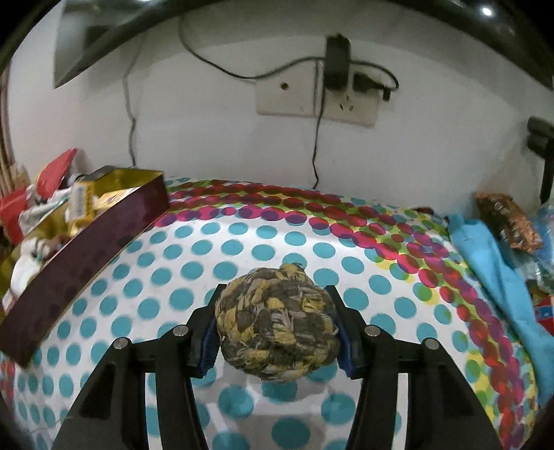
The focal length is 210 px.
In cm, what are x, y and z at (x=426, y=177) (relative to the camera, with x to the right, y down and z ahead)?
(23.7, -9.1, 26.6)

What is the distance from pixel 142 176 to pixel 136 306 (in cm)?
21.9

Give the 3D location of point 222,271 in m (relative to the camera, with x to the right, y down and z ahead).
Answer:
(-0.052, 0.035, 0.200)

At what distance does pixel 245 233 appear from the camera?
0.246 m

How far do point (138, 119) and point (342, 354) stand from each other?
1.626 ft

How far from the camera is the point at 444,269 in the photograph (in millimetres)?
196

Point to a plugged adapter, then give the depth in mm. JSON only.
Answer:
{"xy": [337, 65], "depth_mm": 176}

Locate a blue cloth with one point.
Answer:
(498, 277)

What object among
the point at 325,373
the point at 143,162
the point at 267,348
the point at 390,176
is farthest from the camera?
the point at 143,162

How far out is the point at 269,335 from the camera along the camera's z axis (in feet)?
0.228

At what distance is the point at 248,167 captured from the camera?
344mm

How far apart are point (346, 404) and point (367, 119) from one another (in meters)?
0.317

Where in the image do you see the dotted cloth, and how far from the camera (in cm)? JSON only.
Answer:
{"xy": [242, 242], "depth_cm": 23.4}

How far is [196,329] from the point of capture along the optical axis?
0.076 m

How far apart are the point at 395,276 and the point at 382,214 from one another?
0.119 metres

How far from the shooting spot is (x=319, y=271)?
20.2 centimetres

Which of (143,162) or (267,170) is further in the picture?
(143,162)

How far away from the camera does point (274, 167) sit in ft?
1.087

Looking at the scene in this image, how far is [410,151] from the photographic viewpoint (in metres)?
0.253

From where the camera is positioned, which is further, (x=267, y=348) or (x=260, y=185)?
(x=260, y=185)

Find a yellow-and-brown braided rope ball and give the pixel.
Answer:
(277, 322)
